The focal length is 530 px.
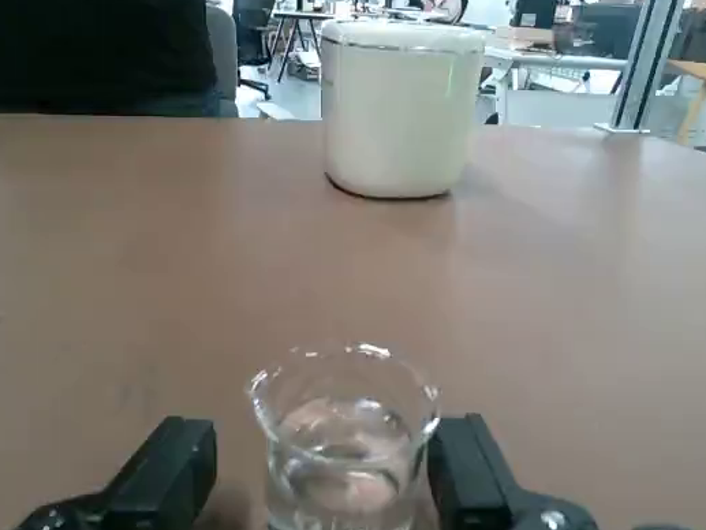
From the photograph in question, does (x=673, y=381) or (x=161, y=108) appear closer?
(x=673, y=381)

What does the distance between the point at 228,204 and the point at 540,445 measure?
0.299m

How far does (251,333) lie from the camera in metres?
0.267

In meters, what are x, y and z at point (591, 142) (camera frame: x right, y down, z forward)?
(0.330, -0.169, 0.721)

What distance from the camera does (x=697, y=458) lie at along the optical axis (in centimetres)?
20.8

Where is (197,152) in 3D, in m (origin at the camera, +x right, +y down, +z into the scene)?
(-0.161, -0.117, 0.547)

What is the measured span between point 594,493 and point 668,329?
14.5cm

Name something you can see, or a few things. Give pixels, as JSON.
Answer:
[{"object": "measuring cup", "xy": [343, 458]}]

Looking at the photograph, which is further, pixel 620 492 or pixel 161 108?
pixel 161 108

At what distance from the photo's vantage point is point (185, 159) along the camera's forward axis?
52.5cm

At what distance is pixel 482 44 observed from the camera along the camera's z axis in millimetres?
417

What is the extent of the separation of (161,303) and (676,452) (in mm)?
252

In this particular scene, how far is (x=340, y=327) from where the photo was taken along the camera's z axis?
0.908ft

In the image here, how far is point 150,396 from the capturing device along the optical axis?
0.727 feet

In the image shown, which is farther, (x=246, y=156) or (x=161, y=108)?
(x=161, y=108)

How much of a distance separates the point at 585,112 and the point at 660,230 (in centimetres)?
236.0

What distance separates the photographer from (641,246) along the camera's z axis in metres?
0.400

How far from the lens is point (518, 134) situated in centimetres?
73.6
